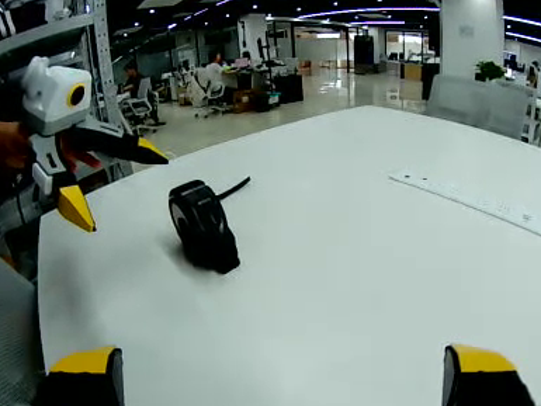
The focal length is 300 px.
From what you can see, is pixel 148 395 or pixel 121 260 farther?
pixel 121 260

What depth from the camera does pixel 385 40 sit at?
537.9 cm

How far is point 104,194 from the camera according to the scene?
55.1 centimetres

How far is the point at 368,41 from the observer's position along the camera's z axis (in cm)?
516.6

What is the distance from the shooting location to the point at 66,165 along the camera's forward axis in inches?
9.75

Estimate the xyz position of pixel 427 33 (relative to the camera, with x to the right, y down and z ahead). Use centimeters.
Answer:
(324.2, -363.0, 487.0)

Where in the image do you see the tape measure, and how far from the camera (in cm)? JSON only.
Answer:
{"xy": [204, 225], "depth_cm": 30.8}

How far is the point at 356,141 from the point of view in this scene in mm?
690

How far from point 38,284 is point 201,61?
6.47m

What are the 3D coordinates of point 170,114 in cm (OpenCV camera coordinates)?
(-188.0, -165.9, 519.1)

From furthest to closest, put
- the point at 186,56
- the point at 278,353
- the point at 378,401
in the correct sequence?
1. the point at 186,56
2. the point at 278,353
3. the point at 378,401

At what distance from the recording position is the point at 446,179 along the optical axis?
47.5 cm

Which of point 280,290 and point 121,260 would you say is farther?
point 121,260

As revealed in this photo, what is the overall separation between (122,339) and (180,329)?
0.06 metres

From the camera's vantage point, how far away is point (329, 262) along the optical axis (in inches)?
12.52

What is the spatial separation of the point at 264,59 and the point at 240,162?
17.945 ft

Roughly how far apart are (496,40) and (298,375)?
236.74 inches

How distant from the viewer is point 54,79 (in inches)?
8.73
